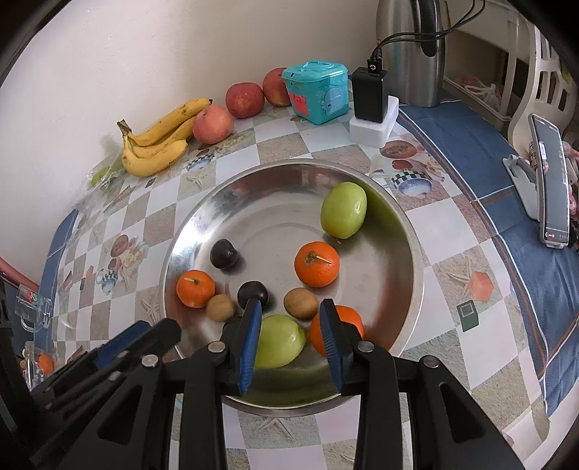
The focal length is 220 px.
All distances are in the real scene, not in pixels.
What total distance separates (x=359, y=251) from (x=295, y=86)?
244 millimetres

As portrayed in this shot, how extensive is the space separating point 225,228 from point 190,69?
375 millimetres

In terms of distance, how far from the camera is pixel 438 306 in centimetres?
15.3

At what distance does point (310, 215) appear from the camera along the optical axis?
0.223 m

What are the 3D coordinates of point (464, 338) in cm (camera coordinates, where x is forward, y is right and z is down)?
(13.2, 15.0, 7.6)

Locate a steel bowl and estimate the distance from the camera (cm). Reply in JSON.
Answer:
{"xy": [416, 260], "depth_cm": 14.4}

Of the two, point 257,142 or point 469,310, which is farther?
point 257,142

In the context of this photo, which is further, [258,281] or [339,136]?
[339,136]

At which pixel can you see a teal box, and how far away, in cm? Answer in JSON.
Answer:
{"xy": [318, 92], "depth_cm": 24.5}

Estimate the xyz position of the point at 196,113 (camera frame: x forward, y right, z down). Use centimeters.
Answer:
(33.9, -17.5, -25.7)

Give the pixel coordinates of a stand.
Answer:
(522, 188)

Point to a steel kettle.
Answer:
(408,54)

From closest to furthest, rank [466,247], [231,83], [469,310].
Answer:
[469,310]
[466,247]
[231,83]

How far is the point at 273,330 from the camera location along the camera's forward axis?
0.146 m

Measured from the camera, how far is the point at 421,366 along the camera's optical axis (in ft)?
0.211

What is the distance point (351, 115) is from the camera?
296mm

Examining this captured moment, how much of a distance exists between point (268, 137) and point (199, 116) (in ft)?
0.431

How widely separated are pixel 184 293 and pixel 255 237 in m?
0.091

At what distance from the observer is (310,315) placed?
16.5 cm

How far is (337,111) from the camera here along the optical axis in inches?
11.17

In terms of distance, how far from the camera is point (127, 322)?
0.719ft

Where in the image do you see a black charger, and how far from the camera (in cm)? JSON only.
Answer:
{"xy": [369, 94], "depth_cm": 19.8}
